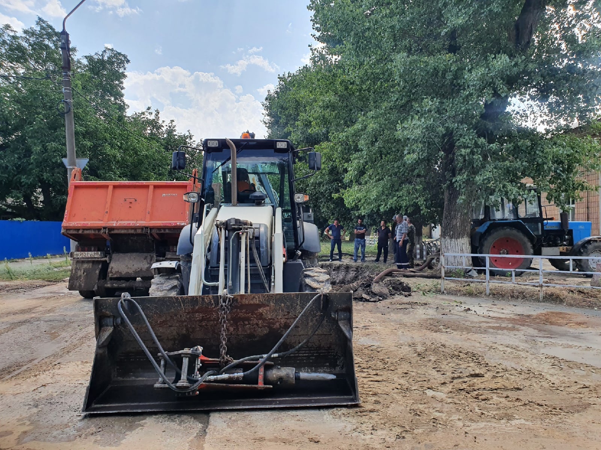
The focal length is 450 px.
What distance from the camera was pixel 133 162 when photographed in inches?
971

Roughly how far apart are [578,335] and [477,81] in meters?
5.91

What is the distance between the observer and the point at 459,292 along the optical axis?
10.1m

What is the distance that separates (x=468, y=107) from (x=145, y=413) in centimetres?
907

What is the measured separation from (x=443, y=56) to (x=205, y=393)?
9.45 meters

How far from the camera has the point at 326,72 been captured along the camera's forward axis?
16938 millimetres

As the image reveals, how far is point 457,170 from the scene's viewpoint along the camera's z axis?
451 inches

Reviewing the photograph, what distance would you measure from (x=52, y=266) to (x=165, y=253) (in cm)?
968

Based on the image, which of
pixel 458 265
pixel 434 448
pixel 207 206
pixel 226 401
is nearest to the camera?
pixel 434 448

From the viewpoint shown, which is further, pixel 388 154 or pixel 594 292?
pixel 388 154

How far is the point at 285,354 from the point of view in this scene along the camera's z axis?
4.06 metres

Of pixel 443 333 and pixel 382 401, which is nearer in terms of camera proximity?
pixel 382 401

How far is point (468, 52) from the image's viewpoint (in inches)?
443

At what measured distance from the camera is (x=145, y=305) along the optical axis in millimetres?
4043

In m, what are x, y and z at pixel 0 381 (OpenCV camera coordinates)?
(-3.10, 1.62, 4.65)

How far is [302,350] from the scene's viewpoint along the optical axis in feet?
13.7

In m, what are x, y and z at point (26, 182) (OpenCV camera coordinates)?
(-11.87, -1.83, 19.52)

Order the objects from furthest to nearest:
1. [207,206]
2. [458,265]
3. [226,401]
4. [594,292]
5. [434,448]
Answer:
[458,265] > [594,292] > [207,206] > [226,401] > [434,448]

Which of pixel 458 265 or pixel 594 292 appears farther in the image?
pixel 458 265

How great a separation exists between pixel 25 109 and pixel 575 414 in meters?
22.6

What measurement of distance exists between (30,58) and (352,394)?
86.8ft

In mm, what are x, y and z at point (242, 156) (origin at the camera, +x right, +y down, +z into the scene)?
(-782, -925, 6113)

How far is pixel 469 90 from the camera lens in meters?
10.0
